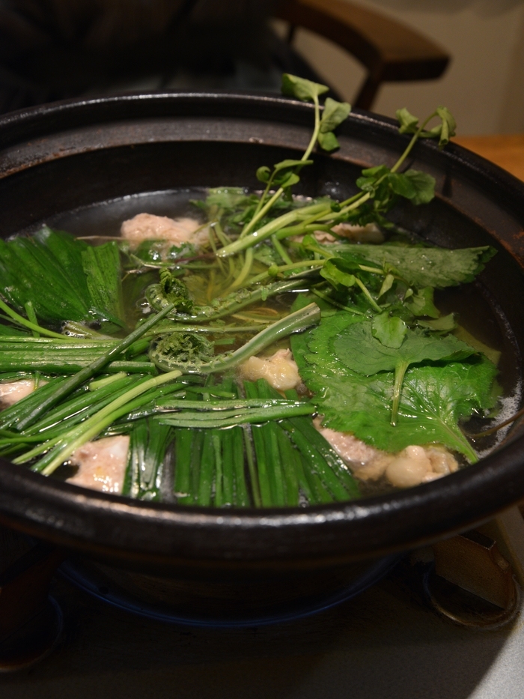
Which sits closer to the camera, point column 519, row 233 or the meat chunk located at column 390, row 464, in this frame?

That would be the meat chunk located at column 390, row 464.

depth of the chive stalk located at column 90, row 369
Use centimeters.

I'd estimate 40.2 cm.

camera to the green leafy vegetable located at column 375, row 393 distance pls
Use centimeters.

40.8 cm.

